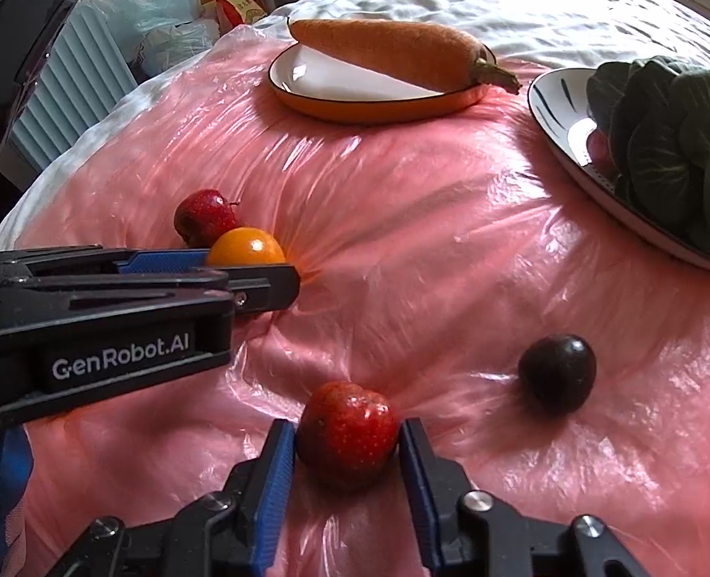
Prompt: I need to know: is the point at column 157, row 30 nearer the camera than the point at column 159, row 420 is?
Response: no

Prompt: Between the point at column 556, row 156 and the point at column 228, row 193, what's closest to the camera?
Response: The point at column 556, row 156 is the nearer one.

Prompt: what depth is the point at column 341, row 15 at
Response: Its depth is about 0.347 metres.

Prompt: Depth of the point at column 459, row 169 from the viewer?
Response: The camera is 0.174 metres from the point at column 459, row 169.

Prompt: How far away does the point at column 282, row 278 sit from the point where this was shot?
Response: Maybe 0.148 metres.

